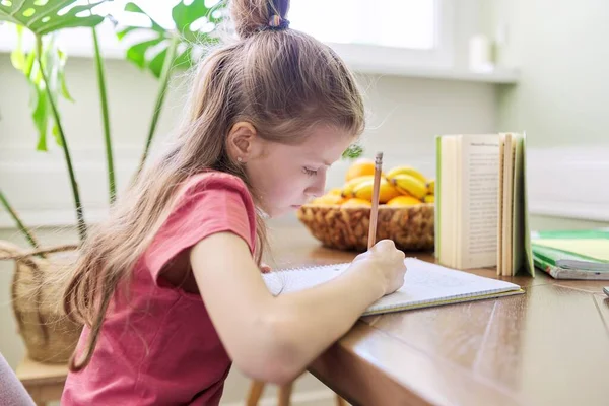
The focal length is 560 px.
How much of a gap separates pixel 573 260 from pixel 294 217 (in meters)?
1.03

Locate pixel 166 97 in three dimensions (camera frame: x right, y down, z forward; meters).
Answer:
(-0.40, -0.30, 1.61)

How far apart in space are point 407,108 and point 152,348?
1.43 m

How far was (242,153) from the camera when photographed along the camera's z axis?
2.52 ft

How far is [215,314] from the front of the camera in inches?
21.1

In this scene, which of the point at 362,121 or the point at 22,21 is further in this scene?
the point at 22,21

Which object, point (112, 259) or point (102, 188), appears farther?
point (102, 188)

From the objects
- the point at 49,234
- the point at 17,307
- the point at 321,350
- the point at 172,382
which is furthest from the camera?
the point at 49,234

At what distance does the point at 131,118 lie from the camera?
5.27 ft

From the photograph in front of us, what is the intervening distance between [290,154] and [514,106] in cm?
143

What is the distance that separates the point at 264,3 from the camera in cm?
80

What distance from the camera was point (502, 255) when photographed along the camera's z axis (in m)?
0.91

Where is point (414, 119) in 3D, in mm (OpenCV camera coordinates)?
(381, -290, 1924)

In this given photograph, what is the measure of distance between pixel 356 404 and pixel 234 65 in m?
0.48

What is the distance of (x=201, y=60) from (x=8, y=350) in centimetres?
112

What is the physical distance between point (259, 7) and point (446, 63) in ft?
4.61

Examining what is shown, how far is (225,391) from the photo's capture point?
1.72 m

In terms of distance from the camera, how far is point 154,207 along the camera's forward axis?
0.69 meters

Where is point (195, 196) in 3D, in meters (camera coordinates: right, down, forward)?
(-0.12, -0.01, 0.63)

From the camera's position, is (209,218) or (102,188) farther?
(102,188)

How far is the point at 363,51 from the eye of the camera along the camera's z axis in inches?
76.6

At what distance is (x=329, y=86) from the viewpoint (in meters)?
0.77

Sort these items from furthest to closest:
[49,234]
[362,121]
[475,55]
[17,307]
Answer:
[475,55], [49,234], [17,307], [362,121]
